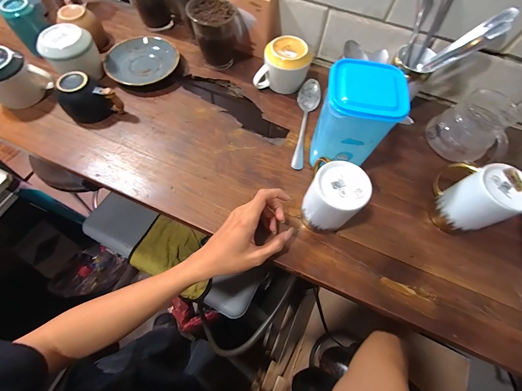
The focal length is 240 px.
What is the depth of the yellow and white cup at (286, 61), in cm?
47.7
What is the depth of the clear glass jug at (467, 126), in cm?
42.4
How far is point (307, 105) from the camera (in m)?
0.45
